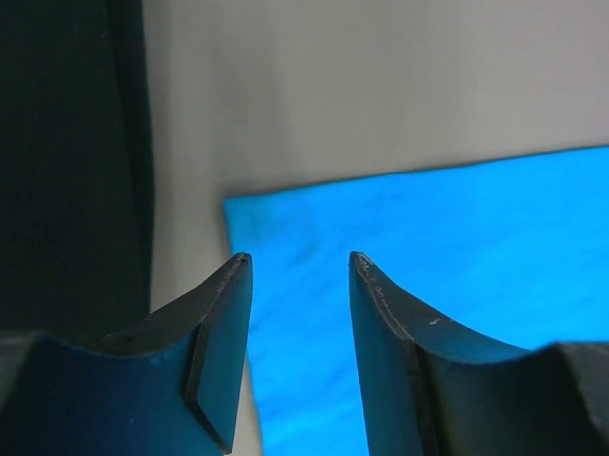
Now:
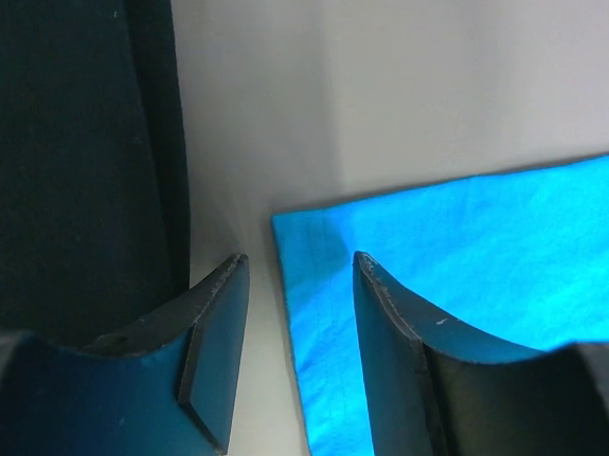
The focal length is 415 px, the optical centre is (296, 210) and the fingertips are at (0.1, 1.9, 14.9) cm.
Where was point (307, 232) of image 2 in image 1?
[253, 215]
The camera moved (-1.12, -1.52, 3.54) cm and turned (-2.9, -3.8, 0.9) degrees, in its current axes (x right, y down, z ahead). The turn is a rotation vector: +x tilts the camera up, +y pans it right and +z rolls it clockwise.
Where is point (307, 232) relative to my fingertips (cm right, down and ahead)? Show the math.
In image 1: (253, 215)
Lens distortion: small
Without the rotation = (253, 215) rotated by (2.9, 3.8, -0.9) degrees = (281, 194)
Parallax in y = 194 - 232 = -38 px
Pixels from centre = 194 - 210 = -16 px
Depth = (focal length * move down - pixels from centre * move ahead) / parallax = (415 * (-1.52) - (-16) * 3.54) / (-38) = (-630.8 - (-56.64)) / (-38) = -574.16 / (-38) = 15.1 cm
Right of the camera = (x - centre x) * depth / focal length = (307 - 296) * 15.1 / 415 = 0.4 cm
Down from the camera = (y - centre y) * depth / focal length = (232 - 210) * 15.1 / 415 = 0.8 cm
From the fingertips = (right, down, depth) - fingertips = (0.4, 0.8, 15.1) - (0.1, 1.9, 14.9) = (0.3, -1.1, 0.2) cm
If I closed now, would that point be between the fingertips? maybe
